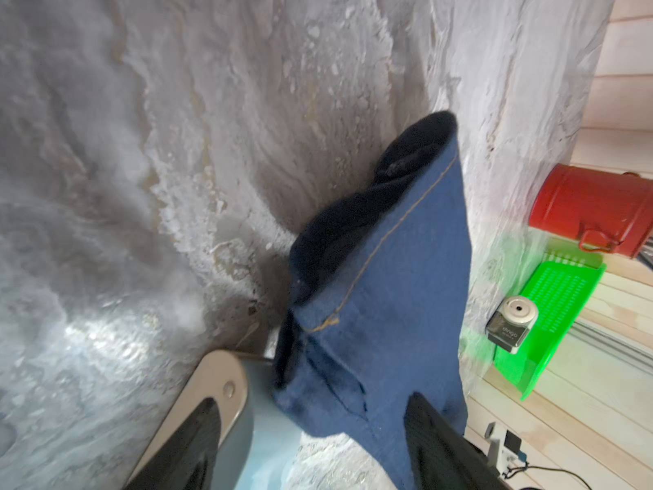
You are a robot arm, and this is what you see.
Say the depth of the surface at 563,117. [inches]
Approximately 13.3 in
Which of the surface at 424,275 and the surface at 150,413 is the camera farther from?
The surface at 424,275
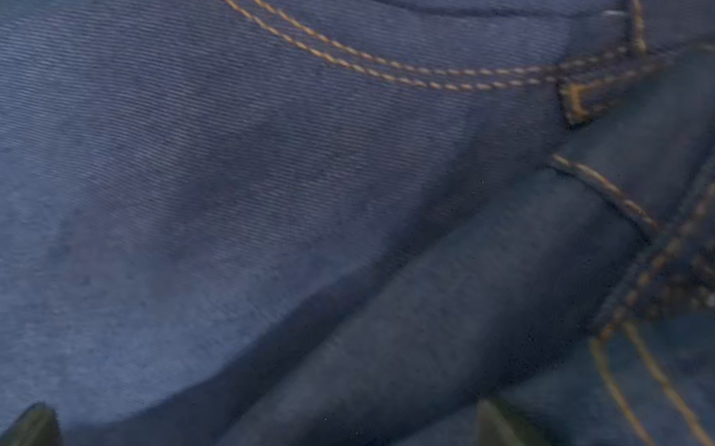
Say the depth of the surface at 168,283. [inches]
Approximately 5.7 in
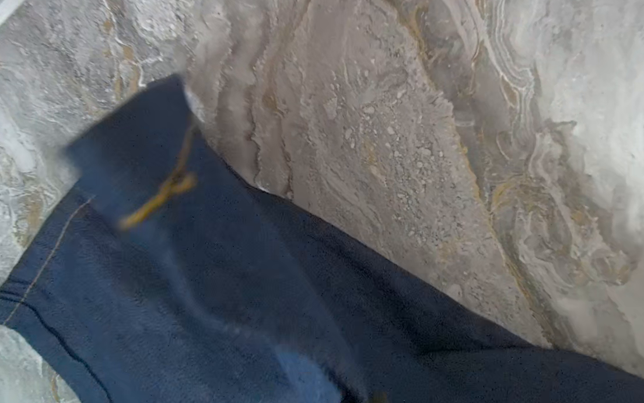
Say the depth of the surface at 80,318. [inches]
Approximately 9.6 in
